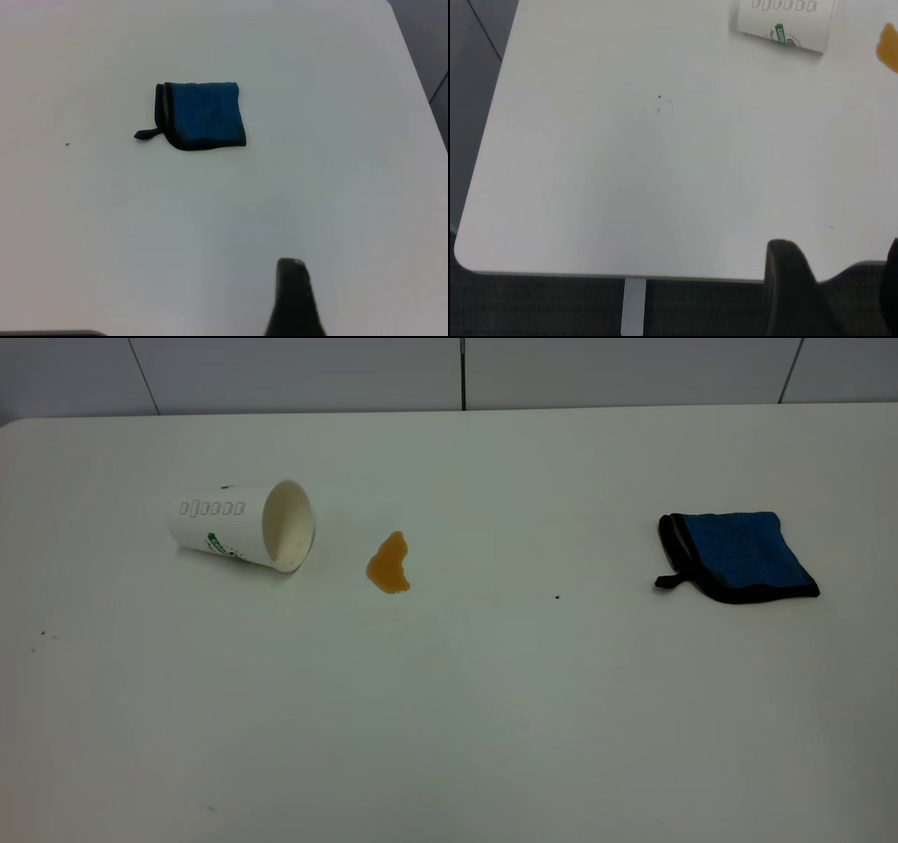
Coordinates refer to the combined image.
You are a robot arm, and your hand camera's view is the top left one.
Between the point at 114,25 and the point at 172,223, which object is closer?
the point at 172,223

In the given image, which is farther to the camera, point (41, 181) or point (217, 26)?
point (217, 26)

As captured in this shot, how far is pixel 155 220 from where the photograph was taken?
1.675ft

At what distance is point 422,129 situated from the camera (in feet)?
1.970

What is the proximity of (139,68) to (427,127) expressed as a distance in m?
0.424

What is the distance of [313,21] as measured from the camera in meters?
0.716

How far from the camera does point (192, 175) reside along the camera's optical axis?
546mm

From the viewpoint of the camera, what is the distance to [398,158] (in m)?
0.572

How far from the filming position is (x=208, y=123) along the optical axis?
579mm

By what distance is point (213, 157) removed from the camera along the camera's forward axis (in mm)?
563

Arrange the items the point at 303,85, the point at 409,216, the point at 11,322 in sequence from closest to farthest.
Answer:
the point at 11,322, the point at 409,216, the point at 303,85

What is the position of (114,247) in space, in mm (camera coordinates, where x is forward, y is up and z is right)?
(492, -87, -122)

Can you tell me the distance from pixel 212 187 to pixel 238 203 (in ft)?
0.127

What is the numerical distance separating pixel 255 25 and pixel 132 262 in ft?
1.441

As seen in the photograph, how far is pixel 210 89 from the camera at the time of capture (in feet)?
1.992

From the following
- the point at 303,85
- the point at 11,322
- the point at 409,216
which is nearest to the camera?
the point at 11,322

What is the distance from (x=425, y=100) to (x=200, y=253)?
405 mm

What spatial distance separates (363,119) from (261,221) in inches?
8.79

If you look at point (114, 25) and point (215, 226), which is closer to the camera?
point (215, 226)

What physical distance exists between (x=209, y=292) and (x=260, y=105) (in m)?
0.280

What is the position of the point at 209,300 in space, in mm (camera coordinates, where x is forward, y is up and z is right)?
(462, -140, -11)

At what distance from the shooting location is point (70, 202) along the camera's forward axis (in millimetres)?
520

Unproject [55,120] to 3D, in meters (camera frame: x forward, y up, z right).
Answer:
(0.586, 0.071, -0.226)
